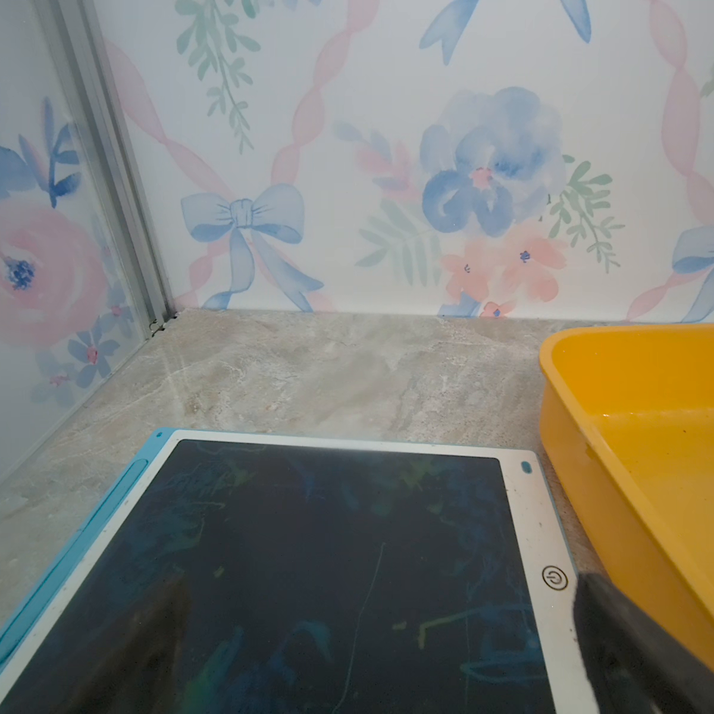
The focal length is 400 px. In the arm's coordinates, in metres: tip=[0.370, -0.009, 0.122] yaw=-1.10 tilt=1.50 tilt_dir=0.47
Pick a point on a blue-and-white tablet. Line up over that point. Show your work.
Blue-and-white tablet: at (315, 525)
Going straight down, the gripper lands: below the picture
Offset right in the picture ≈ -0.041 m
Offset up in the picture ≈ 0.100 m
Picture right, in the arm's axes = (cos(yaw), sin(yaw)) = (cos(-1.10), sin(-1.10)) = (0.454, -0.891)
Picture up, in the arm's axes = (-sin(yaw), cos(yaw)) = (0.891, 0.454)
Move = offset right × picture right + offset up × picture up = -0.041 × (0.454, -0.891) + 0.100 × (0.891, 0.454) = (0.070, 0.082) m
Target = tip + move = (0.370, -0.009) + (0.070, 0.082) = (0.440, 0.073) m
Distance to move = √(0.070² + 0.082²) = 0.108 m
Lined up to begin with (within 0.02 m)? 0.108 ≥ 0.02, so no
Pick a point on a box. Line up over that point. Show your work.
Box: at (568, 401)
Going straight down, the gripper lands: below the picture
Offset right in the picture ≈ 0.104 m
Offset up in the picture ≈ 0.127 m
Picture right, in the arm's axes = (cos(yaw), sin(yaw)) = (cos(-1.10), sin(-1.10)) = (0.454, -0.891)
Picture up, in the arm's axes = (-sin(yaw), cos(yaw)) = (0.891, 0.454)
Move = offset right × picture right + offset up × picture up = 0.104 × (0.454, -0.891) + 0.127 × (0.891, 0.454) = (0.160, -0.035) m
Target = tip + move = (0.370, -0.009) + (0.160, -0.035) = (0.530, -0.044) m
Distance to move = √(0.160² + (-0.035)²) = 0.164 m
Lined up to begin with (within 0.02 m)? 0.164 ≥ 0.02, so no
